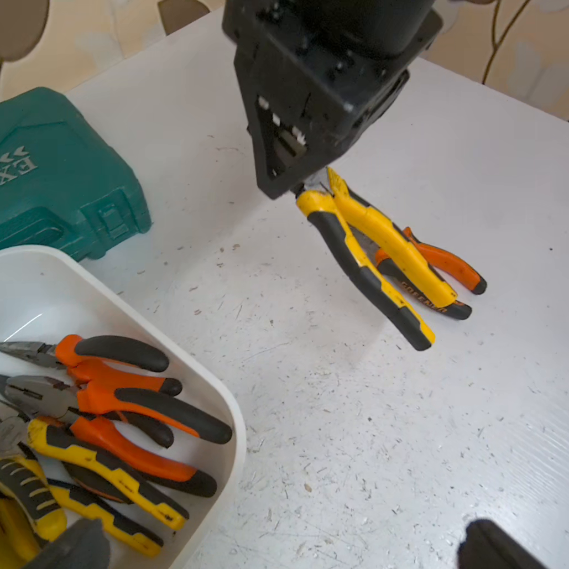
> What lateral correction lines the TCP up with the teal case at [16, 176]?
23.6 centimeters to the left
> how far ahead along the gripper direction is the teal case at [16, 176]
28.3 centimeters
